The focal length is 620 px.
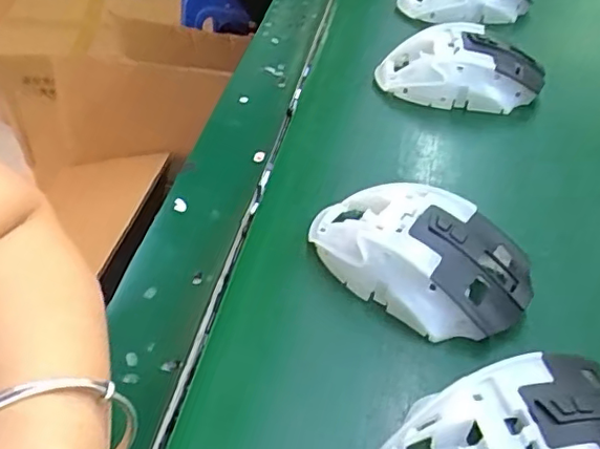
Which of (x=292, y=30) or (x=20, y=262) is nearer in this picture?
(x=20, y=262)

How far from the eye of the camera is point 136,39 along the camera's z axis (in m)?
1.332

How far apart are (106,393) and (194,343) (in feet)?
0.249

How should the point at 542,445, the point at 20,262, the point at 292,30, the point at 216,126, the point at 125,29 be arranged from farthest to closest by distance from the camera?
1. the point at 125,29
2. the point at 292,30
3. the point at 216,126
4. the point at 20,262
5. the point at 542,445

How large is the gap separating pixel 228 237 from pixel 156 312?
0.192 ft

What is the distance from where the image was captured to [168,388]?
0.278 meters

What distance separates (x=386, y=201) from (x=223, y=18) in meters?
1.053

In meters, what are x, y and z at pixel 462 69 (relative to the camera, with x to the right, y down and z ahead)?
(0.109, -0.104, 0.419)

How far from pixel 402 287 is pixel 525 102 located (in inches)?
8.24

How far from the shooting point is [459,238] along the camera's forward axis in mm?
300

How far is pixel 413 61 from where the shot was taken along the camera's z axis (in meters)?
0.433

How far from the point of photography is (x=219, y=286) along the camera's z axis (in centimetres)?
31.9

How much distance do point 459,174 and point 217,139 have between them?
15.6 centimetres

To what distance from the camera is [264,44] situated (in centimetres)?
49.6

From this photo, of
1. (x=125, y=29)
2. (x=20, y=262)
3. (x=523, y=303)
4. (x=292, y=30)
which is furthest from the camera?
(x=125, y=29)

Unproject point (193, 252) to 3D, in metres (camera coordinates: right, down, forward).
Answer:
(-0.057, 0.015, 0.335)

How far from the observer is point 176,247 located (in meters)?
0.339

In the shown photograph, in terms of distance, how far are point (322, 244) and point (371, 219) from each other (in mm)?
30

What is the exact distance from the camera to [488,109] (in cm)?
42.9

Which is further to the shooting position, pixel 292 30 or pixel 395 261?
pixel 292 30

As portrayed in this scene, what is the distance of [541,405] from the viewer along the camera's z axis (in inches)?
9.26

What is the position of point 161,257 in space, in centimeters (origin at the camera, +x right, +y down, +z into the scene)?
(-7.4, 1.8, 33.3)

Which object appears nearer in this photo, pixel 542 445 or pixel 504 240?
pixel 542 445
